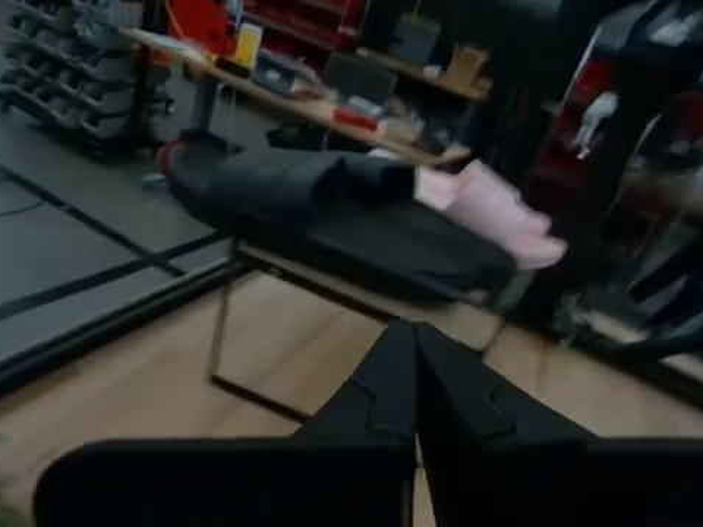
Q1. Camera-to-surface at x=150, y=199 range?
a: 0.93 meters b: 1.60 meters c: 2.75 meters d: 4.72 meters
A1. c: 2.75 meters

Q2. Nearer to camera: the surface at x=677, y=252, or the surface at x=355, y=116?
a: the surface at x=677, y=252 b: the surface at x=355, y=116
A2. a: the surface at x=677, y=252

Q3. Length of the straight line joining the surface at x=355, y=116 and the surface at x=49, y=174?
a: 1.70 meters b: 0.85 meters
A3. a: 1.70 meters

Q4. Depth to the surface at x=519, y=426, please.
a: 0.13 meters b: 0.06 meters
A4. b: 0.06 meters

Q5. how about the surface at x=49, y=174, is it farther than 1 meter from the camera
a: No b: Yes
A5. b: Yes

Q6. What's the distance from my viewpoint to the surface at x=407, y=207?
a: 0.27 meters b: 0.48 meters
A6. b: 0.48 meters

